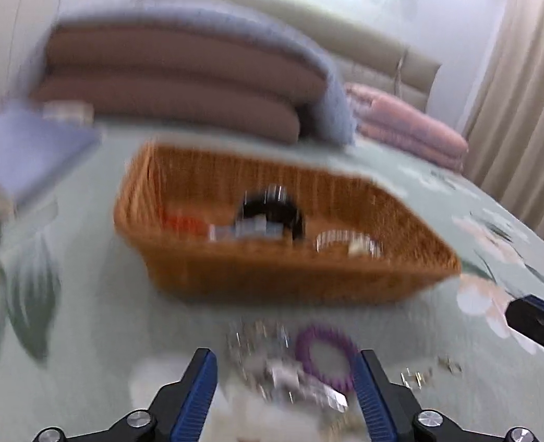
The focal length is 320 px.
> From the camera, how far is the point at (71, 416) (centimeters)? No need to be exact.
12
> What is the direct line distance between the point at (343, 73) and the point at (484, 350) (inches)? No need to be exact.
70
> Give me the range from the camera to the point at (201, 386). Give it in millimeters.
89
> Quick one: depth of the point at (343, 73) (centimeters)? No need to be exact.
171
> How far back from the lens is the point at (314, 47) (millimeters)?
689
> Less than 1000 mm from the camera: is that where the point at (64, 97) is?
Yes.
